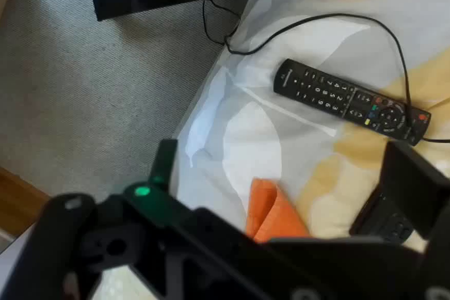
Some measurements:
The remote at (353, 103): how long? Answer in a sentence.
Answer: Judging from the image, the remote at (353, 103) is about 0.212 m long.
What's the remote at (353, 103)'s width? Answer in a sentence.
Answer: For the remote at (353, 103), the width is 0.048 m.
